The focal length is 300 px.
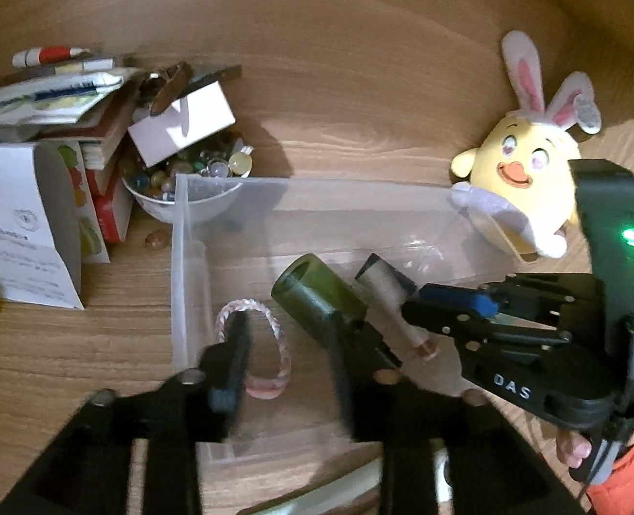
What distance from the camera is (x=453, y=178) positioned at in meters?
0.400

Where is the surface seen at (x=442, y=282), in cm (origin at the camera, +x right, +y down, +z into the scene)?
(12.5, 2.5, 27.9)

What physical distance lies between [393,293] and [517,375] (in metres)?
0.119

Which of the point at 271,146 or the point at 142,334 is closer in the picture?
the point at 142,334

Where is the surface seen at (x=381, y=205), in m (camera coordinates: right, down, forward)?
(0.052, -0.041, 0.234)

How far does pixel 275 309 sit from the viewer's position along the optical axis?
0.696ft

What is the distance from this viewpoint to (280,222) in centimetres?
21.7

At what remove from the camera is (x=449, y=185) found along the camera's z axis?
0.410 m

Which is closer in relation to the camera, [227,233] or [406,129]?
[227,233]

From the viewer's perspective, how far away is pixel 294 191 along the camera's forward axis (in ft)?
0.647

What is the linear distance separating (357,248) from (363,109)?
0.487 ft

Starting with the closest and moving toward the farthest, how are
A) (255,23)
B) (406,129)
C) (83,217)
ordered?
(83,217) < (255,23) < (406,129)

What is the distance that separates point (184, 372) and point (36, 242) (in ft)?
0.421

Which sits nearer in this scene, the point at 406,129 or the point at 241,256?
the point at 241,256

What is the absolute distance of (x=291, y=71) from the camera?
23.4cm

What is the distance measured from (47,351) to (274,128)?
27.9 centimetres

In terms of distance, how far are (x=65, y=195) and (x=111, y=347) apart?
0.337 ft

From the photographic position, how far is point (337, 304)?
180 millimetres

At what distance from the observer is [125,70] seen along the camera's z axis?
130 mm

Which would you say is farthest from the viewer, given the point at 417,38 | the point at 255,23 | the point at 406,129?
the point at 406,129

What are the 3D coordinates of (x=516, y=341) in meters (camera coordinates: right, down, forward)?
(0.100, 0.042, 0.120)

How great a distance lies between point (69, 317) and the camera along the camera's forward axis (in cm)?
15.7

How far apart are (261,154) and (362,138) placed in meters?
0.114
